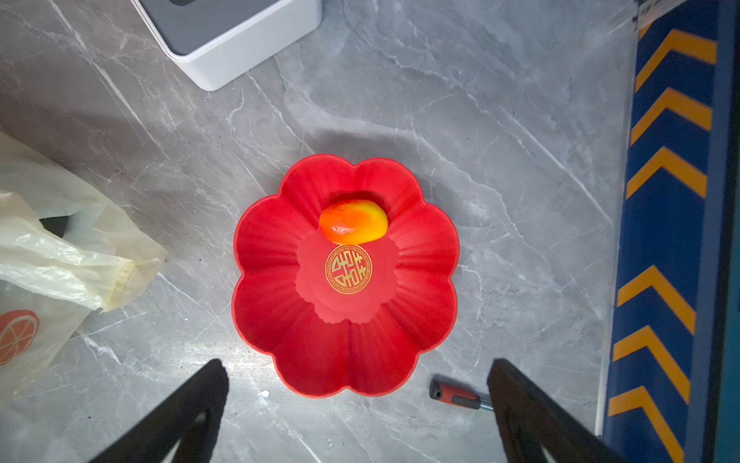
How far does the red flower dish at (280, 320) sit to either side of the jaws? To be in line with the red flower dish at (280, 320), the fingertips should slide 9.0 centimetres to the left.
Along the direction of approach, how far does the red flower dish at (280, 320) lie ahead of the tips? The fingertips would draw even with the red flower dish at (280, 320) after a forward move of 16.1 centimetres.
right of the claw: the white-and-grey box at (240, 52)? True or false? false
teleop check: sideways distance from claw to the red-yellow mango at (353, 222)? The lateral offset of the red-yellow mango at (353, 222) from the gripper fingertips is 0.5 centimetres to the left.
